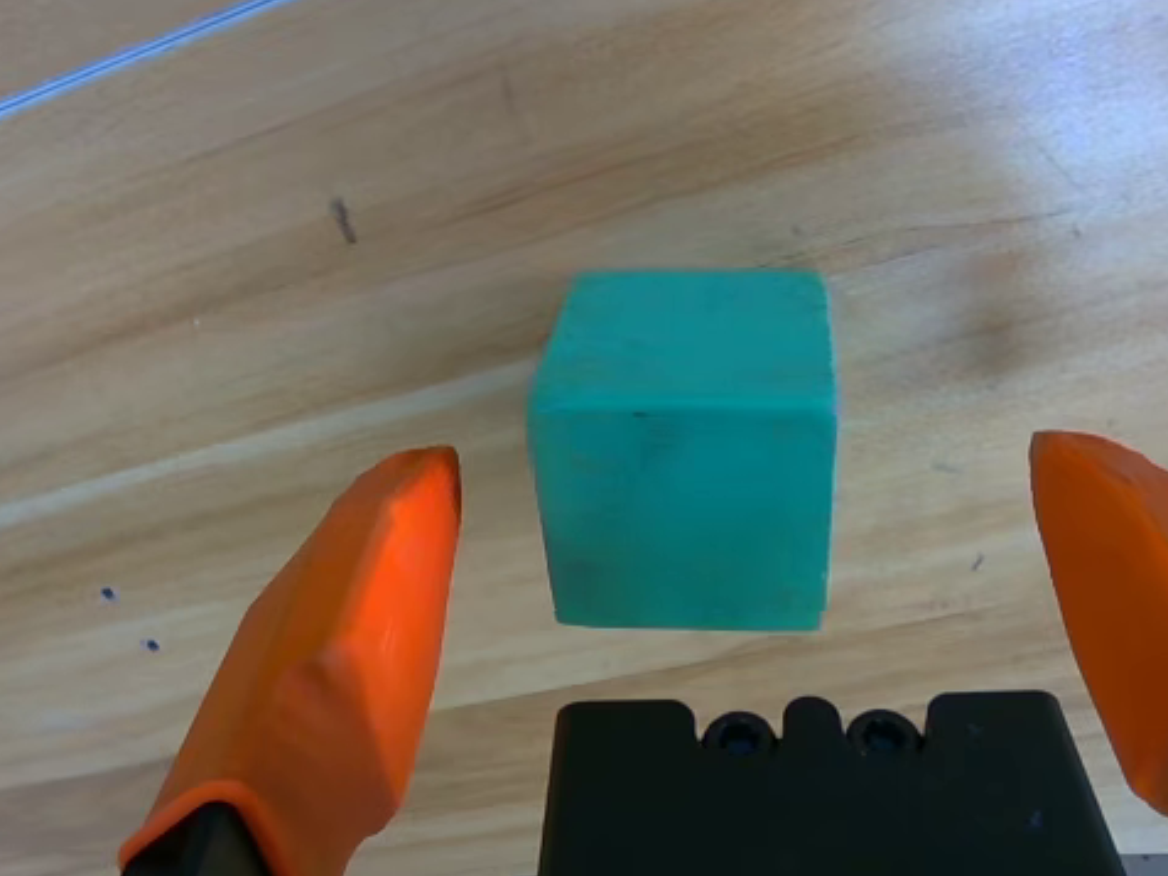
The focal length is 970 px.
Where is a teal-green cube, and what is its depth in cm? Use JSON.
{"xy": [680, 415], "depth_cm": 12.3}
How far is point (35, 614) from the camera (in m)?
0.212
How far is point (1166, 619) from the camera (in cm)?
10.2
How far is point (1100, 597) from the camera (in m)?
0.118
